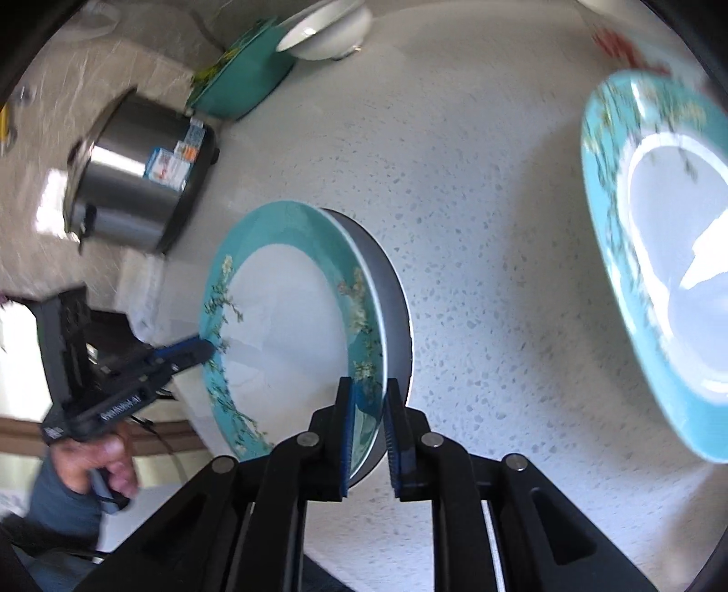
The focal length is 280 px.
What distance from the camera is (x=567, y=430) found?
9.2 cm

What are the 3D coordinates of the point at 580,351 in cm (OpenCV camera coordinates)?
(9.3, 1.6, 9.6)

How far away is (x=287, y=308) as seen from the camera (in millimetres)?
192

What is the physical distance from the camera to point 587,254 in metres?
0.098

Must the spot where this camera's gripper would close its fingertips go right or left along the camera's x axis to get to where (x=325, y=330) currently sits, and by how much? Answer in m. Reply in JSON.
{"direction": "left", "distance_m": 0.025}

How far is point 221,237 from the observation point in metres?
0.252

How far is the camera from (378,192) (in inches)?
6.27

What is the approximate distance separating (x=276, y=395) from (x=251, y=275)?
9.4cm

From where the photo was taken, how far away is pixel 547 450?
0.095 m

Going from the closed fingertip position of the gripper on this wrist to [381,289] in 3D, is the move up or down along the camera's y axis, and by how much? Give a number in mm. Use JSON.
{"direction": "up", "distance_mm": 48}

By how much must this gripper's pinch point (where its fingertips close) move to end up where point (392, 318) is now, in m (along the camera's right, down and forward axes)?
(0.011, -0.034, 0.002)

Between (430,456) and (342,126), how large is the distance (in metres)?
0.220

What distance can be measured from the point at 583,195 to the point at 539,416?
0.351 feet

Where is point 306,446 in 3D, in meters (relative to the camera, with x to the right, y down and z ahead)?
(-0.017, 0.039, 0.076)

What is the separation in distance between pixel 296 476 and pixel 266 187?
0.229 metres

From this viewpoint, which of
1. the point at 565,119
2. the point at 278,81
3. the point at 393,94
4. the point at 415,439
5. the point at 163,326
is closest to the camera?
the point at 415,439

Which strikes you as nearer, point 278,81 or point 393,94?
point 393,94

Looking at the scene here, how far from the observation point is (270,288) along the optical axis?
7.84 inches

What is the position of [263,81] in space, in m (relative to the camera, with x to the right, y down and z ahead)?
(-0.135, -0.307, 0.262)

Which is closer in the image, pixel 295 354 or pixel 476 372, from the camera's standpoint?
pixel 476 372

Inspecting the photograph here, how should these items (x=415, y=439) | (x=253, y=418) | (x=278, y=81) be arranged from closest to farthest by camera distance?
(x=415, y=439) < (x=253, y=418) < (x=278, y=81)

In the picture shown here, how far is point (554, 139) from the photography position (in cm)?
10.7

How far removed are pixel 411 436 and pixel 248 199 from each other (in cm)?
24.1

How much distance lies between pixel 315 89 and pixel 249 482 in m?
0.314

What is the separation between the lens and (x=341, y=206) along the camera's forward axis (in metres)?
0.173

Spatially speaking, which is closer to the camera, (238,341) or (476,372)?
(476,372)

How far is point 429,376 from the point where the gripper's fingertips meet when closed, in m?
0.031
